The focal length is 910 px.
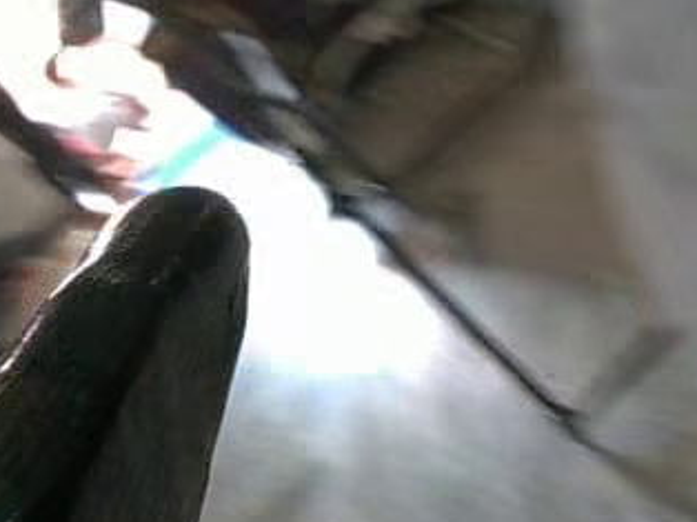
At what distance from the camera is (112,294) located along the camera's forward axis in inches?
3.03

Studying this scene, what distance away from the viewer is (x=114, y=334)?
0.235ft

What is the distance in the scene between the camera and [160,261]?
8.2 cm

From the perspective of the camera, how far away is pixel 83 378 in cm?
6.7

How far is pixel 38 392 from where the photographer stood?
0.07 m

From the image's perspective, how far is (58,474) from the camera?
0.06 metres

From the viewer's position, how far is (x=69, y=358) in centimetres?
6.9

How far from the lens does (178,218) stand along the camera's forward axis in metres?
0.09
